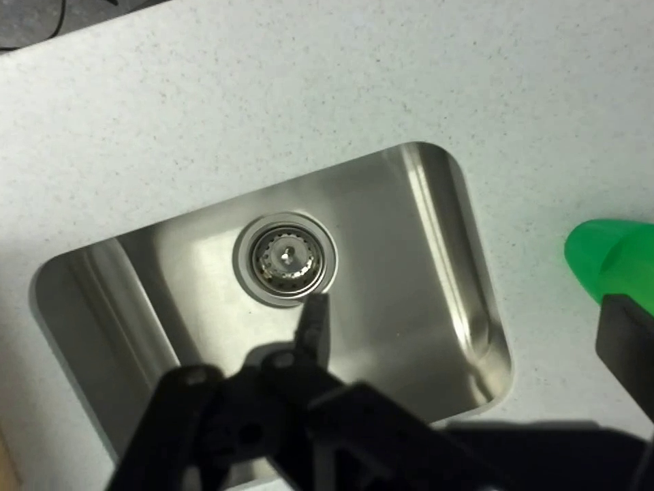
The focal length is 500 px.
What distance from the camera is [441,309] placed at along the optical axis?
23.35 inches

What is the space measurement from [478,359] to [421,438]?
516mm

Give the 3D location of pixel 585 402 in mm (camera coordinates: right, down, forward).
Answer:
(250, 152, 465)

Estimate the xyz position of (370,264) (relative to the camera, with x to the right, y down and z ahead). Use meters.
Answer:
(0.052, 0.022, 0.588)

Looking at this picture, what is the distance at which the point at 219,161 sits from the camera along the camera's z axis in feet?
1.326

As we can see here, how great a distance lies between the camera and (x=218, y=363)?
615 mm

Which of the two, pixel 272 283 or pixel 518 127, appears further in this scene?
pixel 272 283

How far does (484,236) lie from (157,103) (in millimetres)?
284

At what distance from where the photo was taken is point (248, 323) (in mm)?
607

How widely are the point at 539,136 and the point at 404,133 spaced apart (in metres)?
0.112

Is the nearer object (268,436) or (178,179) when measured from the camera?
(268,436)

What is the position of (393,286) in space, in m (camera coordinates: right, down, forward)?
(0.080, 0.049, 0.592)

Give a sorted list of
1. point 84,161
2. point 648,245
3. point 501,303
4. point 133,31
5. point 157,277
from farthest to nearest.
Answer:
point 157,277 > point 501,303 > point 84,161 > point 133,31 > point 648,245

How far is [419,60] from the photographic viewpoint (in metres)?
0.384

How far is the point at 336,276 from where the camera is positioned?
59.5 centimetres

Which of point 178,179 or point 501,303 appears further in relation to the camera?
point 501,303

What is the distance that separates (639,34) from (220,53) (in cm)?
32.8

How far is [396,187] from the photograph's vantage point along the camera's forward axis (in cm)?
55.9

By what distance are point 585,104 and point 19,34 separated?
49.81 inches

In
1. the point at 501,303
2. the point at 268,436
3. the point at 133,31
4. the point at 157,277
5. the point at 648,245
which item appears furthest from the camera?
the point at 157,277

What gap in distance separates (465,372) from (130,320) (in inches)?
15.25

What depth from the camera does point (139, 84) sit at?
15.37 inches

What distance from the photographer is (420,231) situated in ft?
1.867
